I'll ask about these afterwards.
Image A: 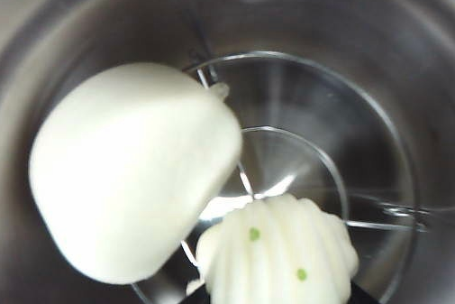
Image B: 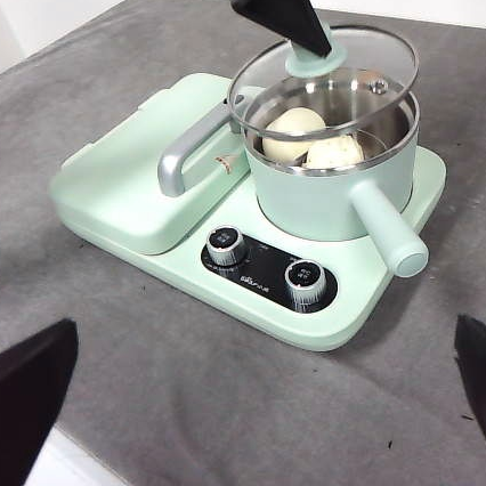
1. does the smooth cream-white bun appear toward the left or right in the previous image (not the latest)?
left
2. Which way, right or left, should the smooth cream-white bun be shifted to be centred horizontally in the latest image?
left
